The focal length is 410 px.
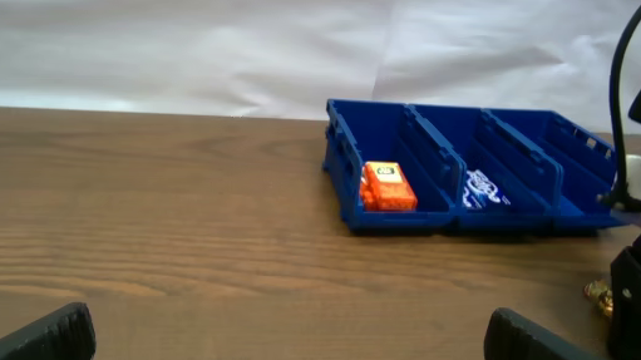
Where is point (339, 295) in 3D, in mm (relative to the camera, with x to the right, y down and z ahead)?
(15, 94, 335)

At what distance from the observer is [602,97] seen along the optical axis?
691 millimetres

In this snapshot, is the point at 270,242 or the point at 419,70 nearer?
the point at 270,242

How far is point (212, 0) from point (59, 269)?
379mm

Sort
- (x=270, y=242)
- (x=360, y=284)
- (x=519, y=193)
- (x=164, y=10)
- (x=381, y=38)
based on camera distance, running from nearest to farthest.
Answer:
(x=360, y=284)
(x=270, y=242)
(x=519, y=193)
(x=164, y=10)
(x=381, y=38)

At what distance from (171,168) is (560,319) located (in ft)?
1.334

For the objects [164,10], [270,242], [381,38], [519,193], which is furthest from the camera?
[381,38]

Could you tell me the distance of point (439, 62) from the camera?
1.992ft

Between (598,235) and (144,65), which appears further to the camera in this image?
(144,65)

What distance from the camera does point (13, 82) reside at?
53.1 centimetres

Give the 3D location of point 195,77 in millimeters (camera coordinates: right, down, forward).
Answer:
(-180, -147, 568)

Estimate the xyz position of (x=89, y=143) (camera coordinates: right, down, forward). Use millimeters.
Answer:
(-292, -46, 487)

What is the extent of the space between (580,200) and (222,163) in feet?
1.348

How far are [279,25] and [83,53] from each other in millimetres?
272

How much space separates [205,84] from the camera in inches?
22.72

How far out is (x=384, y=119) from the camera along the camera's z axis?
0.508 meters

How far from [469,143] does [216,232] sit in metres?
0.340

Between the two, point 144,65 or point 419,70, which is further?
point 419,70

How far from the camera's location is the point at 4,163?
422mm

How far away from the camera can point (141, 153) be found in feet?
1.586

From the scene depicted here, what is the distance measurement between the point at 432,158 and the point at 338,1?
25.6 centimetres

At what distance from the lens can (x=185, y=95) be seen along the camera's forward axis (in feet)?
1.904

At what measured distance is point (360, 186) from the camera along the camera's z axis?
408 mm
